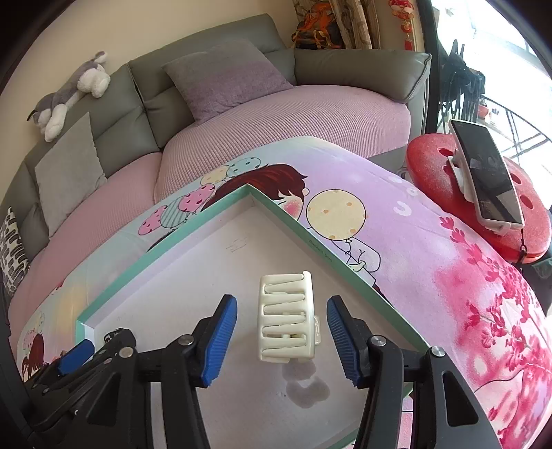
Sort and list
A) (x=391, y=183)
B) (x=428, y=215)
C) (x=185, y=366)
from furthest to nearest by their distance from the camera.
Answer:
(x=391, y=183)
(x=428, y=215)
(x=185, y=366)

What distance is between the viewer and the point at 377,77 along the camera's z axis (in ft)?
1.61

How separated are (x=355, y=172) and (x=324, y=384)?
226mm

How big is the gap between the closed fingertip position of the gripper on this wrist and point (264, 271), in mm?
59

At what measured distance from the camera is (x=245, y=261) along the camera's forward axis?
0.20 m

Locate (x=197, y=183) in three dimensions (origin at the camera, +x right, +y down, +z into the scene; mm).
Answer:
(-138, -101, 328)

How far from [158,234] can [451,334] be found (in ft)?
1.13

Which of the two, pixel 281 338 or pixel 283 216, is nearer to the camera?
pixel 281 338

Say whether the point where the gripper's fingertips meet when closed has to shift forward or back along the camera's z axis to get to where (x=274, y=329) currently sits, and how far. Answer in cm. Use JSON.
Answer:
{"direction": "back", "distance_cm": 2.5}

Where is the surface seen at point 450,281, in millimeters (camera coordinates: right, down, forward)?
(137, 30, 129)

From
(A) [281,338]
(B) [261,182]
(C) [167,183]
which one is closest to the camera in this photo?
(A) [281,338]

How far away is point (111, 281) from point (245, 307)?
0.738 ft

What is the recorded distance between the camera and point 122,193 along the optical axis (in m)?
0.45

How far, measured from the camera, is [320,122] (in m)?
0.44

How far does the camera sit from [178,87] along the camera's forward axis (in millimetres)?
582

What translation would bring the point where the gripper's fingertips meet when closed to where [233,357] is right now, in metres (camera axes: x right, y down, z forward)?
(-0.037, 0.050, 0.014)

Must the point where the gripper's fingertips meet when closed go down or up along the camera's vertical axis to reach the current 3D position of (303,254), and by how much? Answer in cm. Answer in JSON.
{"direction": "up", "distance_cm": 2.7}

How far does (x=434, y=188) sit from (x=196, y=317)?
30.0 cm

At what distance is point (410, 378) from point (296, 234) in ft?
0.47

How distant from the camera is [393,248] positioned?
16.3 cm

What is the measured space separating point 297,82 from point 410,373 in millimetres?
1097

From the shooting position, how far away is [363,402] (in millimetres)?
104

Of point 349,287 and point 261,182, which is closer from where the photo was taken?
point 349,287

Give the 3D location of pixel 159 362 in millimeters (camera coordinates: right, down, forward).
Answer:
(-48, 47, 65)

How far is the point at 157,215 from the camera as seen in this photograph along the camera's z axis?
11.74 inches

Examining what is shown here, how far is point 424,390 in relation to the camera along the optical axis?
5.2 centimetres

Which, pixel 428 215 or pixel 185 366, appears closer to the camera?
pixel 185 366
